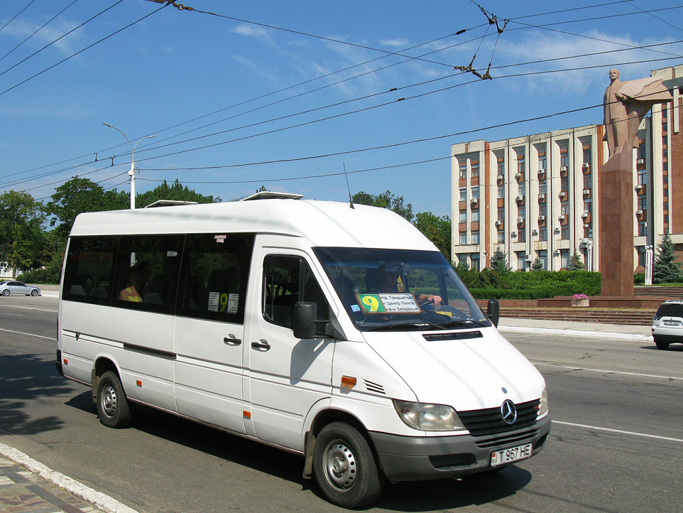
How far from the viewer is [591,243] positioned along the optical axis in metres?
65.1

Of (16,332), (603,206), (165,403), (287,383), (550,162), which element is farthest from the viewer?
(550,162)

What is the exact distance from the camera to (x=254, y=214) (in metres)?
6.08

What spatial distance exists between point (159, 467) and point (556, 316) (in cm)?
2914

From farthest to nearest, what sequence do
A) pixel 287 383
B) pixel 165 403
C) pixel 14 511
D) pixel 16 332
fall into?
pixel 16 332 → pixel 165 403 → pixel 287 383 → pixel 14 511

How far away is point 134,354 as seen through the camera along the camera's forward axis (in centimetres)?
721

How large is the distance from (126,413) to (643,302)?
2951 cm

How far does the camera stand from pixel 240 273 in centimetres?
601

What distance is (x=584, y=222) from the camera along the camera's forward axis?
6669 centimetres

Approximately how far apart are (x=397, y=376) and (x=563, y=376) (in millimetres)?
9252

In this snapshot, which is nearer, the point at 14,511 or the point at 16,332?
the point at 14,511

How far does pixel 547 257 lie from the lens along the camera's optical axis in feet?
229

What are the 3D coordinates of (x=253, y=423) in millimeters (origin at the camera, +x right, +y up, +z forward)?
(-785, -1490, 5680)

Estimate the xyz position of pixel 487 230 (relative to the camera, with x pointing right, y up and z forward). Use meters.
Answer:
(16.94, 3.01, 74.64)

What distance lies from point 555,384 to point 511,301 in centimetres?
2613

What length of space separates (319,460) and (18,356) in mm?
11460

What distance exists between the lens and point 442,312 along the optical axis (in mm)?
5609

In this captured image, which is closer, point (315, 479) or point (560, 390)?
point (315, 479)

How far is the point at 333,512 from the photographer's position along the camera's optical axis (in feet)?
15.9

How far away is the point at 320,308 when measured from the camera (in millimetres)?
5211

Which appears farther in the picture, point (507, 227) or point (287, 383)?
point (507, 227)

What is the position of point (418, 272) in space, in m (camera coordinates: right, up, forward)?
(0.71, -0.15, 5.92)

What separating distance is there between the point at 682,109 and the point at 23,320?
59138 millimetres
